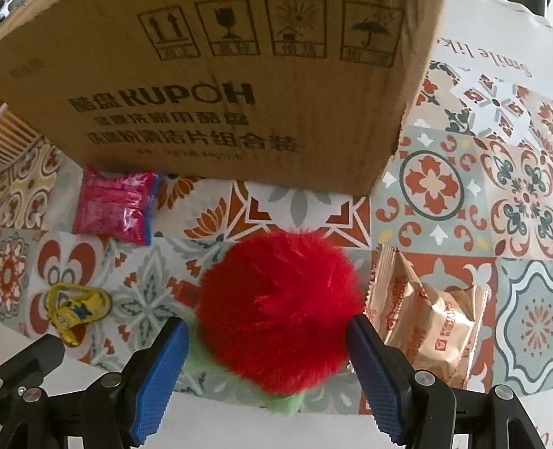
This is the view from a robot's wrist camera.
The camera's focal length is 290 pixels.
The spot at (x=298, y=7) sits 66 millimetres from the camera.
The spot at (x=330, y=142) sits 129 millimetres from the camera.
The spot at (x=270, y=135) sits 134 millimetres from the camera.
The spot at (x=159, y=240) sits 189 millimetres from the camera.
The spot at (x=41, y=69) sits 92 millimetres from the camera.
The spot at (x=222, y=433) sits 143 millimetres from the camera.
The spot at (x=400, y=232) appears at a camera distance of 174 millimetres.
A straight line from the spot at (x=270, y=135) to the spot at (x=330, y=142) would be 28 millimetres long.
